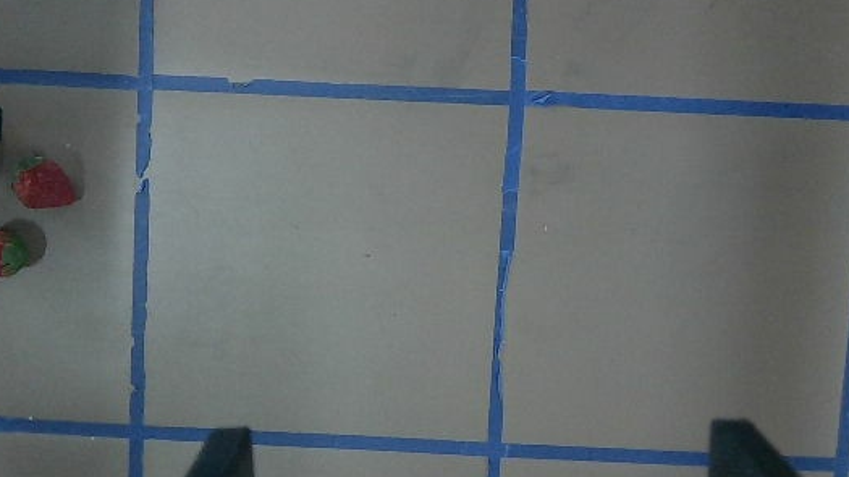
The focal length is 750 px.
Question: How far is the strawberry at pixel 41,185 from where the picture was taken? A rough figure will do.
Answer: Roughly 47 centimeters.

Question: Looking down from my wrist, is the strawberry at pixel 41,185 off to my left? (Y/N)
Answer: Y.

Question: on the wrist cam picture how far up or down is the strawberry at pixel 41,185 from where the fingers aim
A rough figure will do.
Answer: Should be 2 centimeters up.

